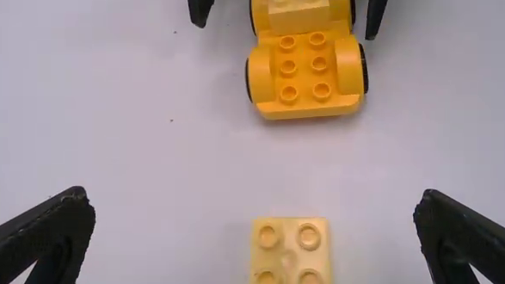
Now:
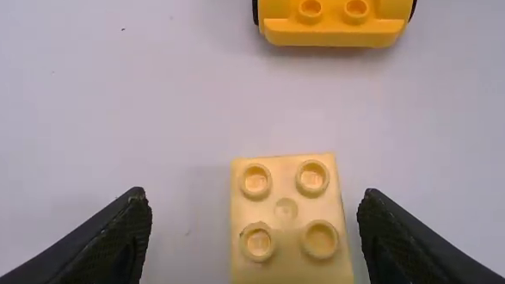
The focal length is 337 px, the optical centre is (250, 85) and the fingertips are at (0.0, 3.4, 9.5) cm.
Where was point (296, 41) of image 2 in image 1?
[283, 116]
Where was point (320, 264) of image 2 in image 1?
out of view
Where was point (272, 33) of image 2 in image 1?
[264, 113]
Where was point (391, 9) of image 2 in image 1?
[347, 87]
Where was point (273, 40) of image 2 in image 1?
[266, 116]
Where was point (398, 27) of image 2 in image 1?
[355, 100]
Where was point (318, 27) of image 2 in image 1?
[297, 107]
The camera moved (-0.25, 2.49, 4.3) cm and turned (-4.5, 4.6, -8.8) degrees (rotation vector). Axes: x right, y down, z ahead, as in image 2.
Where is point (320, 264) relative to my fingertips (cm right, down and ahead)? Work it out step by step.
Same point in image 1: out of view, so can't triangulate
Depth by eye ≈ 8.6 cm
Right of the camera = (x - centre x) × depth / focal length = (320 - 250) × 8.6 / 337 = 1.8 cm
Down from the camera = (y - centre y) × depth / focal length = (264 - 85) × 8.6 / 337 = 4.6 cm
Offset = (right, down, depth) - fingertips = (1.8, 4.6, 8.6) - (0.0, 3.4, 9.5) = (1.8, 1.2, -0.9) cm
Would closing now pinch that exact spot? yes
